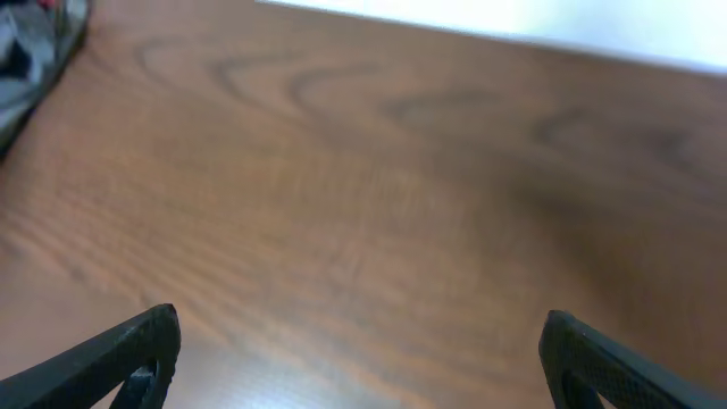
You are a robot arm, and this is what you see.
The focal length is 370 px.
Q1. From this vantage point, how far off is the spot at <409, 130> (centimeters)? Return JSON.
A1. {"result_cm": 34.8}

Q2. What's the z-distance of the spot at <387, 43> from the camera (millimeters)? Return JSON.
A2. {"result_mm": 383}

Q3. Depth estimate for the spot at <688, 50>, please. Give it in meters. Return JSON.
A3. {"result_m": 0.307}

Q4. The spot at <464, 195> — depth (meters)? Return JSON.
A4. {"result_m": 0.320}

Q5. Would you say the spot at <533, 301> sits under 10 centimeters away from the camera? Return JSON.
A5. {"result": false}

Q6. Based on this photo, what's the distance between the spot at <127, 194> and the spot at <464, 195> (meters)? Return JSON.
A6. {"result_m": 0.329}

